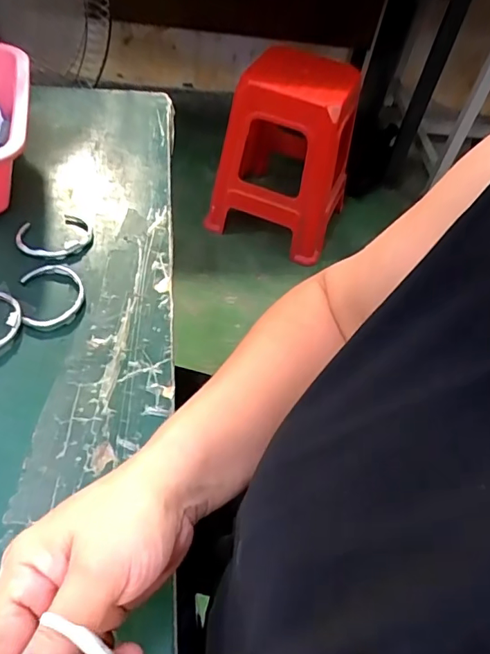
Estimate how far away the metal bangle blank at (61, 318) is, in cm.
43.0
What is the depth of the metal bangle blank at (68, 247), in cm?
47.4
